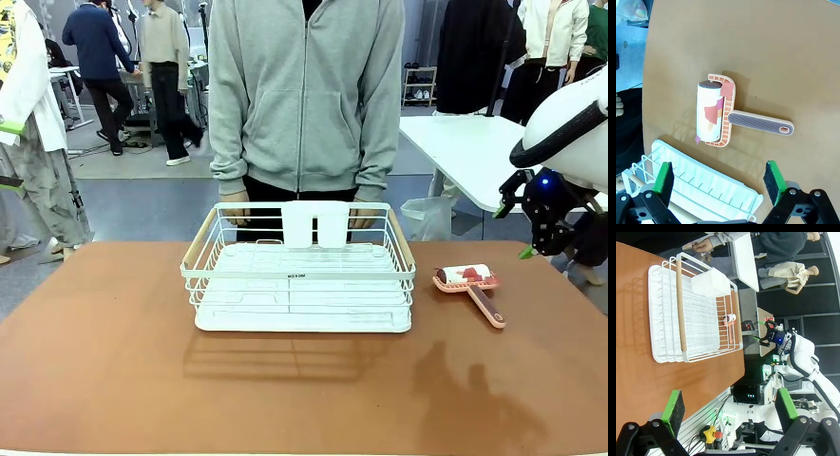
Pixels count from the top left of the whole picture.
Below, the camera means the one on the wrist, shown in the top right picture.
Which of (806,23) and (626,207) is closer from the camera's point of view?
(626,207)

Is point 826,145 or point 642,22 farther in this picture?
point 642,22

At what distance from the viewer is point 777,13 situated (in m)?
0.218

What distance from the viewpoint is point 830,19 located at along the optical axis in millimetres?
188

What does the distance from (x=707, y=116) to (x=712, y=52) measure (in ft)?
0.373

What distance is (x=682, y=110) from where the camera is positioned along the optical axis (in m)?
0.373

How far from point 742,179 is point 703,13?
361 millimetres

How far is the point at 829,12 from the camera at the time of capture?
0.603ft

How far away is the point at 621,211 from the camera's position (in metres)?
0.073

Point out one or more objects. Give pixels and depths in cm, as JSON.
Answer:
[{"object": "roller", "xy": [718, 112], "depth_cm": 28.2}]

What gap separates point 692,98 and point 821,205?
0.310 m

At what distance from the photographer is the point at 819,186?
0.975 feet

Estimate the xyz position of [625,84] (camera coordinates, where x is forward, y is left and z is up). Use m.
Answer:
(1.174, 0.824, 0.227)

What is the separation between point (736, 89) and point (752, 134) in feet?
0.299

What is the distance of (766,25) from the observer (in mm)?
233

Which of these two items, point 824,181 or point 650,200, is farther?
point 824,181

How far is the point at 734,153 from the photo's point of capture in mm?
357

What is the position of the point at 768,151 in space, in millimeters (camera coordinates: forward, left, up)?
(319, -80, -78)
